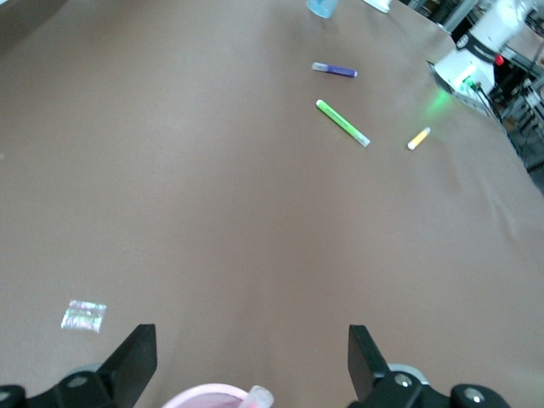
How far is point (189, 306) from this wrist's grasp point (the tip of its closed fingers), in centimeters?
16.7

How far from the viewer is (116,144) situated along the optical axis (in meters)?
0.388

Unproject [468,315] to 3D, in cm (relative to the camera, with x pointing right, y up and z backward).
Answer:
(27.0, -15.0, -45.4)

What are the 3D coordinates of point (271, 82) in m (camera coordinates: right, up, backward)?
(-0.006, 0.230, -0.600)

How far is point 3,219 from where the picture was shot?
0.958 ft

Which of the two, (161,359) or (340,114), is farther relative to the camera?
(340,114)

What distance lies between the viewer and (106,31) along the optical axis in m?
0.499

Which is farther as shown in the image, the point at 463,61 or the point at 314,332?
the point at 463,61

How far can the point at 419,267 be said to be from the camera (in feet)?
1.549

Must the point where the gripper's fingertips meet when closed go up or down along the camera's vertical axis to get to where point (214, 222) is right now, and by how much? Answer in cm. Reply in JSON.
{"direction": "up", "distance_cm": 4.5}

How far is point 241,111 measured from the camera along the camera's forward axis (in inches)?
20.42

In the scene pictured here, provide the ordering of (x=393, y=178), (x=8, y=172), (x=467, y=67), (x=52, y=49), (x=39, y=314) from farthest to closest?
(x=467, y=67) → (x=393, y=178) → (x=52, y=49) → (x=8, y=172) → (x=39, y=314)

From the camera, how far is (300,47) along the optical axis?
72.8 centimetres

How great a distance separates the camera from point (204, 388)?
0.232 m

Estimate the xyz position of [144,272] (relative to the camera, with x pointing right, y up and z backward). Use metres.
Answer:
(-0.125, -0.062, -0.315)

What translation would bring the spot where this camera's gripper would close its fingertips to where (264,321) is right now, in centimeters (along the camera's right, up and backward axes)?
(0.0, -5.3, -17.0)

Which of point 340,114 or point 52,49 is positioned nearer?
point 52,49

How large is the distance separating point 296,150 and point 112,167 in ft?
0.871

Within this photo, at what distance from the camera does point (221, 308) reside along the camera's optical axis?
324mm

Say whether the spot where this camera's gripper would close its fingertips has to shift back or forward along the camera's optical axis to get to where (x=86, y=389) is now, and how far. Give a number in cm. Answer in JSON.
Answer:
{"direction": "back", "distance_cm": 6.5}

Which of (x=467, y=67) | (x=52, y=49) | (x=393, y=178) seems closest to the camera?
(x=52, y=49)

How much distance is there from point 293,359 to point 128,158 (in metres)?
0.287

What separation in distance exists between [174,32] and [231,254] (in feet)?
1.423

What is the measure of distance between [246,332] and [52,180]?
0.248 m

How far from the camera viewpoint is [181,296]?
0.316 metres

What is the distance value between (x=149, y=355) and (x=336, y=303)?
0.273m

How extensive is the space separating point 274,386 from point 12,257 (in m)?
0.254
